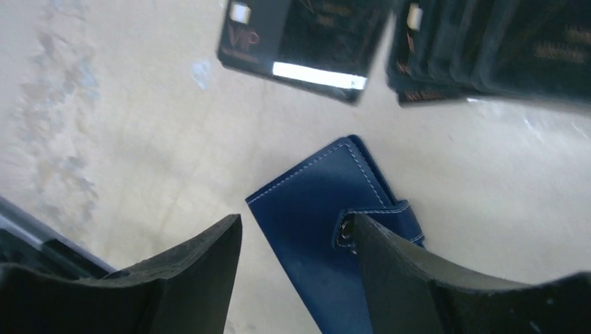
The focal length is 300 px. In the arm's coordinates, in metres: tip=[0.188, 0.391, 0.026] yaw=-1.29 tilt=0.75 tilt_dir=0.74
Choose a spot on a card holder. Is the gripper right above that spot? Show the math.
Card holder: at (333, 187)
Where the gripper would land: (297, 224)
Gap right in the picture ~ 0.018 m
Gap up in the picture ~ 0.020 m
Picture right, in the arm's axes = (cos(yaw), sin(yaw)) = (cos(-1.29), sin(-1.29)) = (0.277, -0.961)
Picture up, in the arm's axes = (-sin(yaw), cos(yaw)) = (0.961, 0.277)
Move = gap right * picture right + gap up * picture up = 0.018 * (0.277, -0.961) + 0.020 * (0.961, 0.277) = (0.024, -0.012) m
New position = tip + move = (0.188, 0.391) + (0.024, -0.012) = (0.212, 0.379) m
Length of the move = sqrt(0.024**2 + (-0.012)**2) = 0.027 m
Lined up (within 0.02 m)? 0.027 >= 0.02, so no
